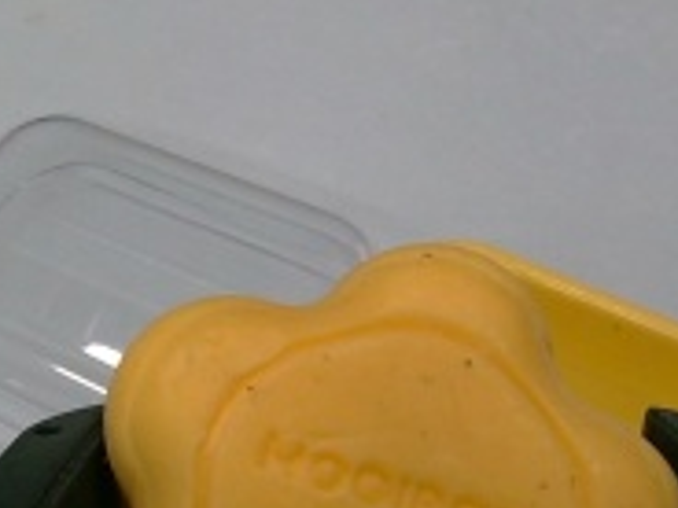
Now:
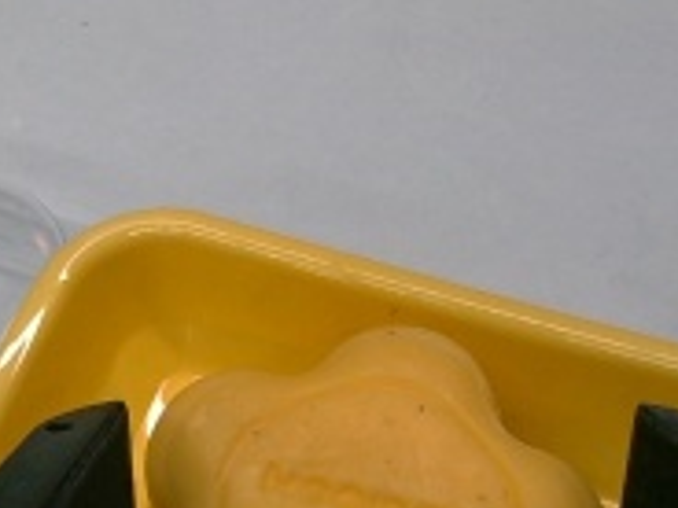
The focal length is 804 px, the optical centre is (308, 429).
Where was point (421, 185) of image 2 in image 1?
[630, 260]
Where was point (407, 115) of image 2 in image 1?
[623, 210]
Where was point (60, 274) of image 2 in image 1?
hidden
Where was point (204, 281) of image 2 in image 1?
hidden
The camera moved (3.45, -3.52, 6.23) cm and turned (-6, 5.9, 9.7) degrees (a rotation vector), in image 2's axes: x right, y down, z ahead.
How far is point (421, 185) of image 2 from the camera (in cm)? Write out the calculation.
Same point in image 1: (630, 260)
Lens distortion: small
With the camera's turn undone = (630, 260) rotated by (6, -5.9, -9.7) degrees = (506, 132)
Parallax in x = 506 - 421 = 85 px
Pixels from centre = 506 - 308 = 198 px
Depth = (focal length * move right - pixels from centre * move ahead) / parallax = (804 * 3.45 - 198 * 6.23) / 85 = (2773.8 - 1233.54) / 85 = 1540.26 / 85 = 18.1 cm
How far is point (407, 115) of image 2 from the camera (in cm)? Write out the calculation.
Same point in image 1: (623, 210)
Lens distortion: small
With the camera's turn undone = (623, 210) rotated by (6, -5.9, -9.7) degrees = (493, 82)
Parallax in x = 493 - 407 = 86 px
Pixels from centre = 493 - 308 = 185 px
Depth = (focal length * move right - pixels from centre * move ahead) / parallax = (804 * 3.45 - 185 * 6.23) / 86 = (2773.8 - 1152.55) / 86 = 1621.25 / 86 = 18.9 cm
